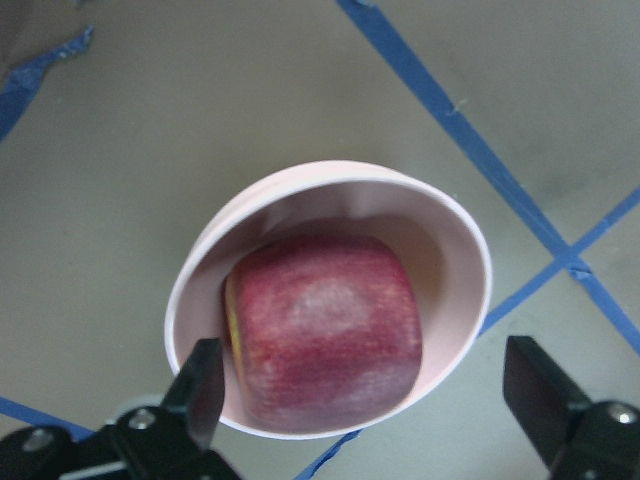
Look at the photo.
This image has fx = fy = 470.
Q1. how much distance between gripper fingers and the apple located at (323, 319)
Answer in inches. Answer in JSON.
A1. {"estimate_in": 0.7}

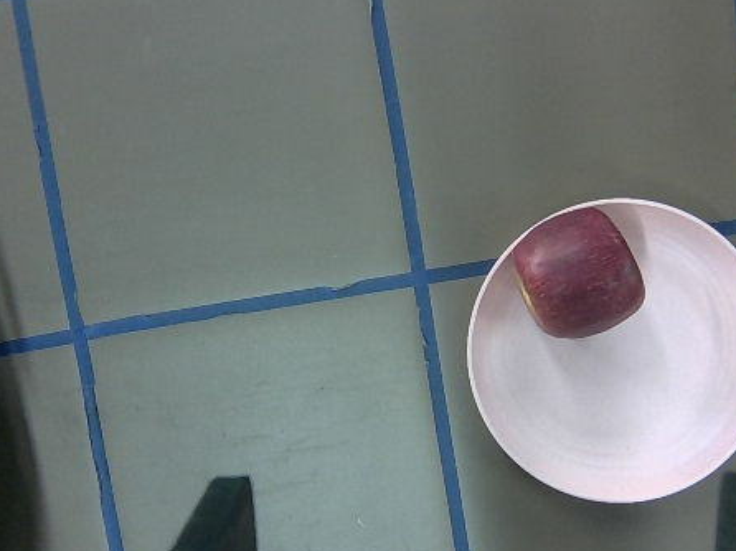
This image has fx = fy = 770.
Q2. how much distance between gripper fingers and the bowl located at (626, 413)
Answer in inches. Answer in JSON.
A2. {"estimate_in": 15.0}

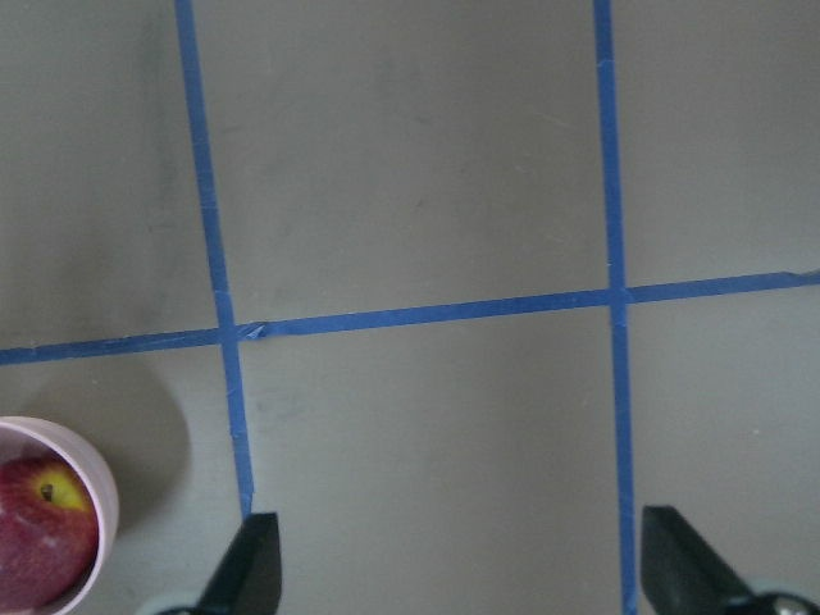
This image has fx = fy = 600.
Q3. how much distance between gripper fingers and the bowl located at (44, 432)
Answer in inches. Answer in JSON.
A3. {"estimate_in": 10.1}

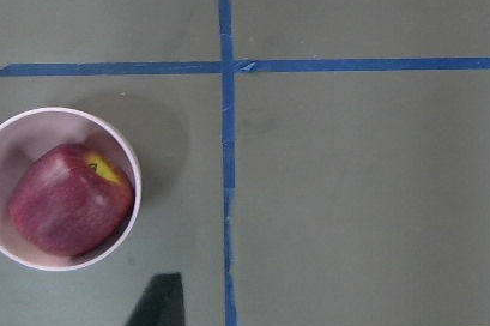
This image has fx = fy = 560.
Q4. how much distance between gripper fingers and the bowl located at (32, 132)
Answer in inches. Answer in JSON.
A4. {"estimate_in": 13.9}

